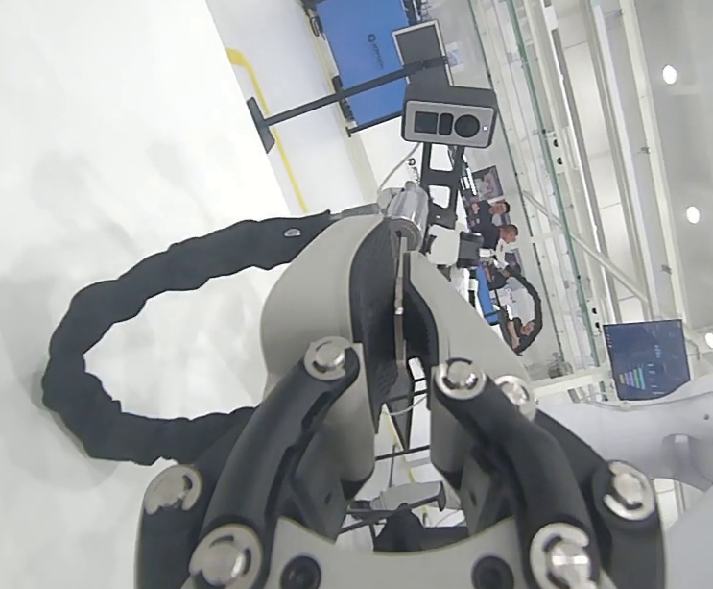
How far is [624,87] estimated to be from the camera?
443.9cm

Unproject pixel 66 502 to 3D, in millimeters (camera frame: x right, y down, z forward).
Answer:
(-164, 117, 275)

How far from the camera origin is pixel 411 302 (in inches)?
4.53

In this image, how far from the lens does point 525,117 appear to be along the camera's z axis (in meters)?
5.33

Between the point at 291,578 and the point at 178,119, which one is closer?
the point at 291,578

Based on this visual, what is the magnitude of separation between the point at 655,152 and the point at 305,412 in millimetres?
5698

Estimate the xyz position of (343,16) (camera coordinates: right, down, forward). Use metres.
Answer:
(-0.127, -2.394, 3.759)

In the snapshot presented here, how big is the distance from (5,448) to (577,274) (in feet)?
20.68

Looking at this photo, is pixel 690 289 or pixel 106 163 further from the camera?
pixel 690 289

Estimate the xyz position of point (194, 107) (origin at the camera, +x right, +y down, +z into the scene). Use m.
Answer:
(-0.189, -0.217, 0.528)

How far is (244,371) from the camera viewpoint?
0.49 m

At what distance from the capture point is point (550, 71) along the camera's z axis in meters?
4.90

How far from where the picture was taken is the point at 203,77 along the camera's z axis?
22.38 inches

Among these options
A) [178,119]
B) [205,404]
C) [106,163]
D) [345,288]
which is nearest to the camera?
[345,288]

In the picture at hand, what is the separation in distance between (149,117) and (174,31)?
0.525ft

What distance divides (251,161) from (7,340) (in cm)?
43.9

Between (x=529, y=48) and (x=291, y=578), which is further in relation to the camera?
(x=529, y=48)

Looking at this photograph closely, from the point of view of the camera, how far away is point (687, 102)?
13.733ft

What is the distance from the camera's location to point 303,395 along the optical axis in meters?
0.09

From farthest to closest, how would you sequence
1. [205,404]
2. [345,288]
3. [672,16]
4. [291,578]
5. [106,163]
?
1. [672,16]
2. [205,404]
3. [106,163]
4. [345,288]
5. [291,578]

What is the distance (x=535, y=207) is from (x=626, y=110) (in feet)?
5.32

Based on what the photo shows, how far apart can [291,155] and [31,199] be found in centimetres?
288.0

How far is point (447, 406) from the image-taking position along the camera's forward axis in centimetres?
8.7
